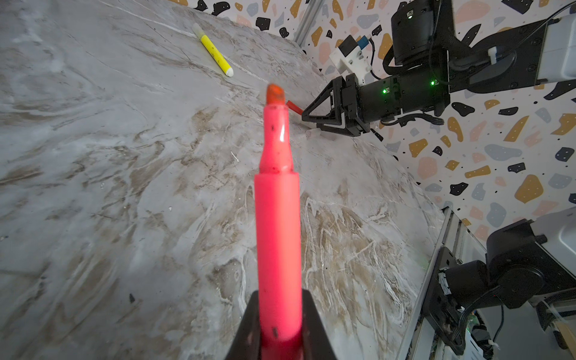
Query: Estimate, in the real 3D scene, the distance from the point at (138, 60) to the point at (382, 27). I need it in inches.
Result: Around 24.9 in
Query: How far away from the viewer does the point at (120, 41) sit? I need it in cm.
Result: Around 29.5 cm
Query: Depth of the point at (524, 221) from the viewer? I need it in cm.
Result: Around 29.5 cm
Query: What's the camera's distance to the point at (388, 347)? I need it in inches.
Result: Around 9.6 in
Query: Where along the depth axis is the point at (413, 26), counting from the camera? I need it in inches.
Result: Around 10.3 in
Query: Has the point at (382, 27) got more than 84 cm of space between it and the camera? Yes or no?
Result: No
